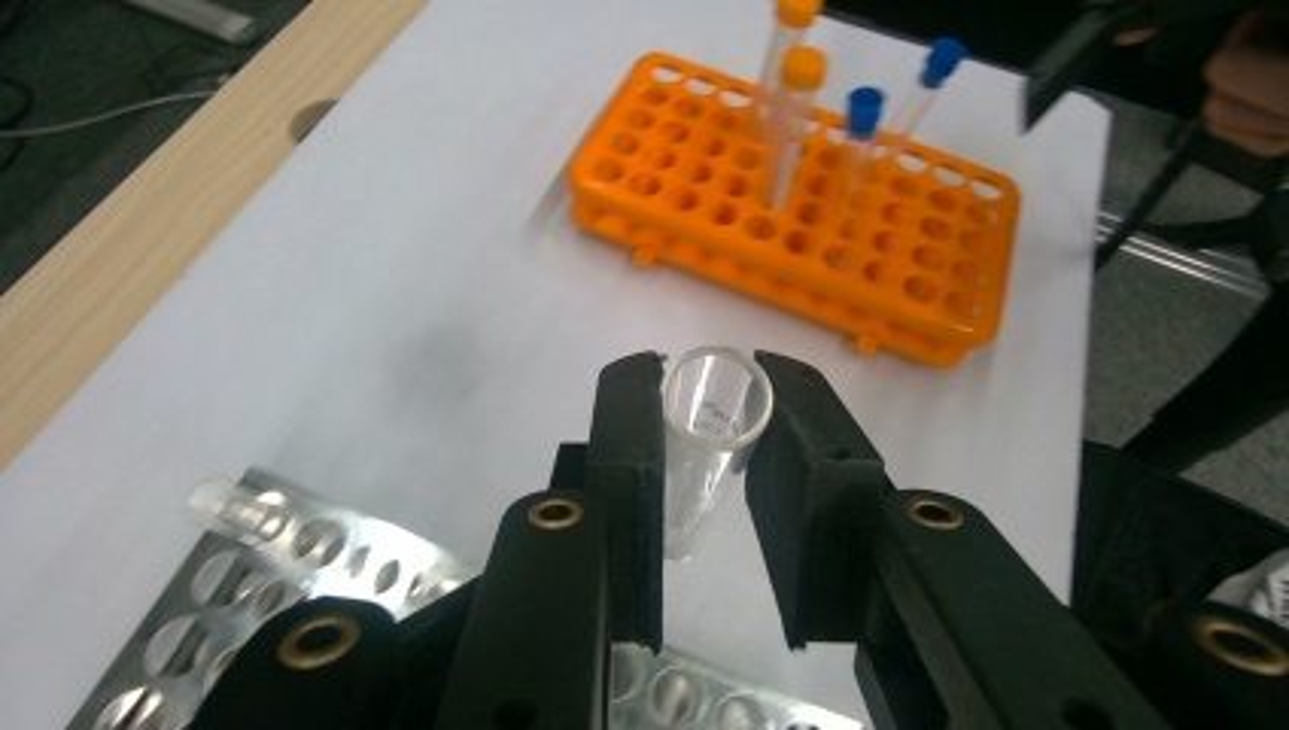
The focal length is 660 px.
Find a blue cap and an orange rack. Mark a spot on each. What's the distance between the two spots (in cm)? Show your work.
Blue cap: at (946, 53), depth ~ 31.3 cm
Orange rack: at (880, 253), depth ~ 35.2 cm
Offset in the image plane ~ 9.2 cm
Depth offset = 35.2 - 31.3 = 3.9 cm
Total distance = sqrt(offset in the image plane**2 + depth offset**2) = sqrt(9.2**2 + 3.9**2) = 10.0 cm
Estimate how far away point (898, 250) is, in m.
0.359
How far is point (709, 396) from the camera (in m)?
0.104
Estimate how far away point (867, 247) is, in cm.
35.3
